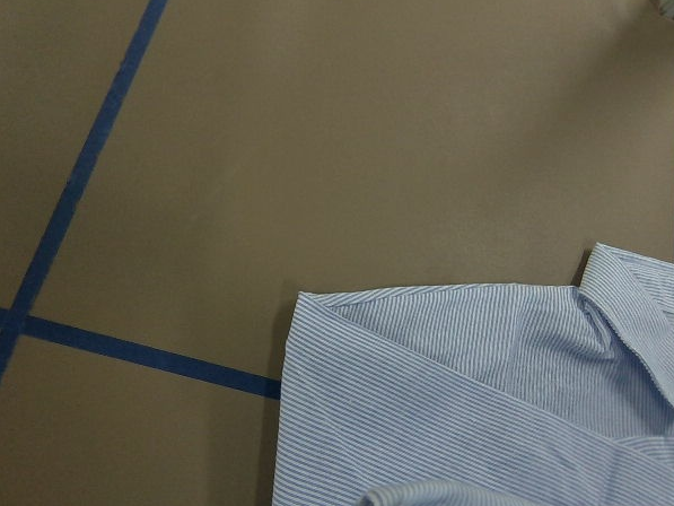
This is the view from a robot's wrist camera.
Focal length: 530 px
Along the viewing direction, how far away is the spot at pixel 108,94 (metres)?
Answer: 0.309 m
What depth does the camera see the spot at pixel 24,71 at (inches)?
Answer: 11.8 in
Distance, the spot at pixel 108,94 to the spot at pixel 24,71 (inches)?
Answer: 1.8 in
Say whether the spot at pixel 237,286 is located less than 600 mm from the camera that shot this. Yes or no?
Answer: yes
